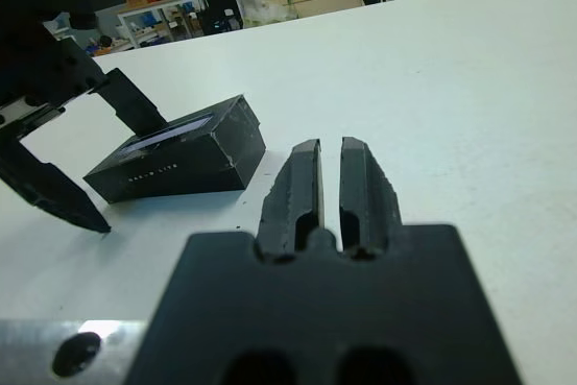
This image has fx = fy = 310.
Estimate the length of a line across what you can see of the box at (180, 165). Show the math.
Actual span ≈ 13.0 cm
Endpoints: (102, 197), (261, 133)
Apparent span = sqrt((261 - 102)^2 + (197 - 133)^2) = 171 px
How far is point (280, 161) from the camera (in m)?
0.236
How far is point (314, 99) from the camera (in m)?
0.316
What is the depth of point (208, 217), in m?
0.201
